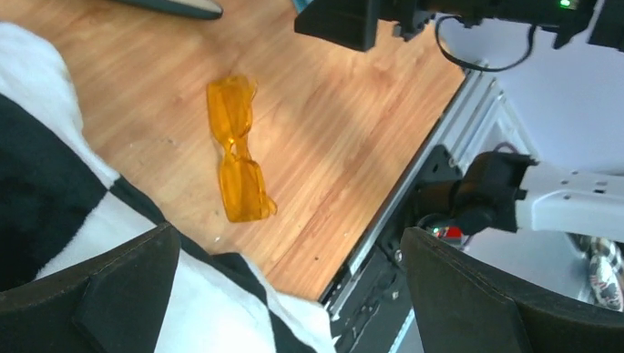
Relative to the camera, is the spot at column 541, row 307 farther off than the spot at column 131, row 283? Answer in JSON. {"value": false}
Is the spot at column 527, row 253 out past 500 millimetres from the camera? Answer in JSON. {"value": true}
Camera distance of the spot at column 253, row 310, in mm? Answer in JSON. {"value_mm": 277}
